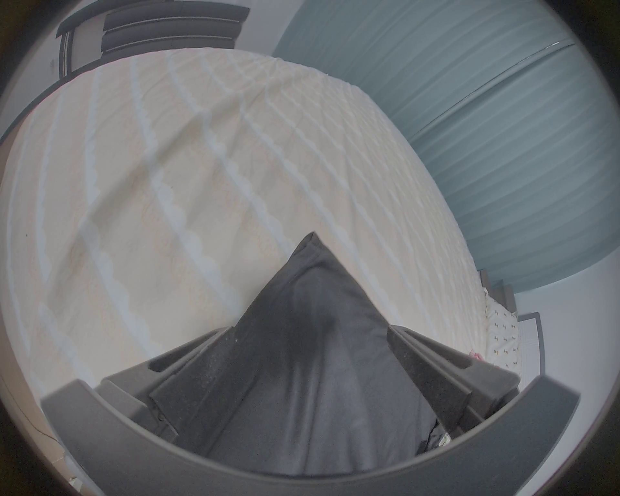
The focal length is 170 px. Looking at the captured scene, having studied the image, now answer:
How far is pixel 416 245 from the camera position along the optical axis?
340 millimetres

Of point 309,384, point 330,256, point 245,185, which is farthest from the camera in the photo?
point 330,256

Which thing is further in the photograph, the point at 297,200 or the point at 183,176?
the point at 297,200

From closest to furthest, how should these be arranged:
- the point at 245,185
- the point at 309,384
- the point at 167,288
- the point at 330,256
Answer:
the point at 167,288 → the point at 309,384 → the point at 245,185 → the point at 330,256

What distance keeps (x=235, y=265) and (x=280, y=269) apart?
0.138ft

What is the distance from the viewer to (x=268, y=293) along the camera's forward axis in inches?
5.73

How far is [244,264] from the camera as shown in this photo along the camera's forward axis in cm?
14.5

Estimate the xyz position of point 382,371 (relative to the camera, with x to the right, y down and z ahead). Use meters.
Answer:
(0.089, 0.152, 0.167)

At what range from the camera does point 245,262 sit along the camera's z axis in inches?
5.73

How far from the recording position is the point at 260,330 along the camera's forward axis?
0.416ft

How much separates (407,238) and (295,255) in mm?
271

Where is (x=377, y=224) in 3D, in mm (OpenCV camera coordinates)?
(118, -41, 277)

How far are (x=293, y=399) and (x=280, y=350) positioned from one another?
0.051 meters

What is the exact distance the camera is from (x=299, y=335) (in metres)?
0.141

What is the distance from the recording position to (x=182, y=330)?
10.2 centimetres

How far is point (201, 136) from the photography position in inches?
6.03

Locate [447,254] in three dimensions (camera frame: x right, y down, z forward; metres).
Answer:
(0.476, 0.024, 0.477)

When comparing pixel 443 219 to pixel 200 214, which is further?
pixel 443 219

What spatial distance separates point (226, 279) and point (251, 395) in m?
0.099

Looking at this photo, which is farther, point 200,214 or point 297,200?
point 297,200

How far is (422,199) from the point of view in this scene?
48.9cm

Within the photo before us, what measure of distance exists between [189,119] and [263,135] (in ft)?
0.332

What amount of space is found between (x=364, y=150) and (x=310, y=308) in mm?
387
